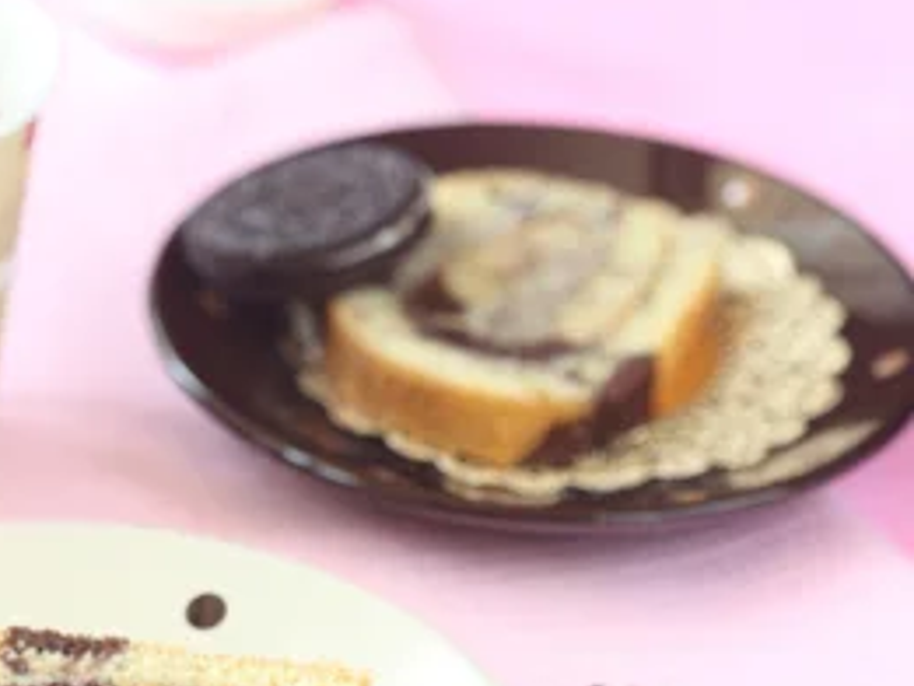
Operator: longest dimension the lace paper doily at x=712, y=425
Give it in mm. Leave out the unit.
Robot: 96
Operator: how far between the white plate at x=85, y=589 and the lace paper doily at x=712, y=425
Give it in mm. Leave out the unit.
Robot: 145
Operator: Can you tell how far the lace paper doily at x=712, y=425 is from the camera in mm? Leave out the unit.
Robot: 846
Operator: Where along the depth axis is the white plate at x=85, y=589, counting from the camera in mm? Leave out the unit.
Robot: 760
